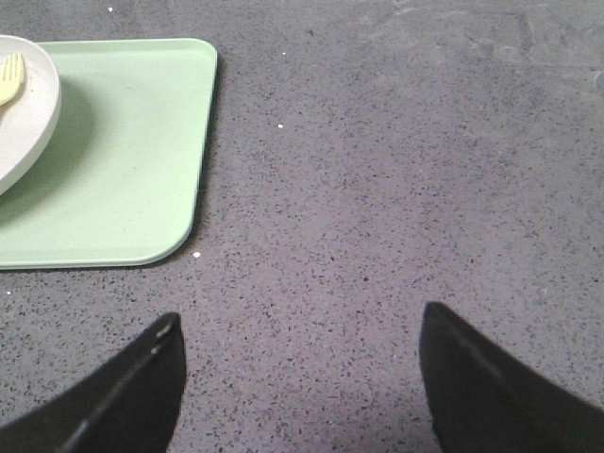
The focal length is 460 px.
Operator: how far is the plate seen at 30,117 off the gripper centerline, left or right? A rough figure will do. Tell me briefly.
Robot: Should be 10 in to the left.
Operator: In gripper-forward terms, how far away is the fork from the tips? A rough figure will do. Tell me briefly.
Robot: 14 in in the pointing direction.
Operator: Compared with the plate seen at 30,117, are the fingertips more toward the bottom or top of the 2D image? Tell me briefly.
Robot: The fingertips are nearer the bottom of the 2D image than the plate seen at 30,117.
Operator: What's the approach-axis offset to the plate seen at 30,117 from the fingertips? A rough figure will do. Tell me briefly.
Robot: Approx. 13 in.
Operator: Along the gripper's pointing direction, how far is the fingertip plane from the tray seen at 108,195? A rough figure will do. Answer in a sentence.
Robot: I'd say 9 in.
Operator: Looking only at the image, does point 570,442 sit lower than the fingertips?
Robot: Yes.
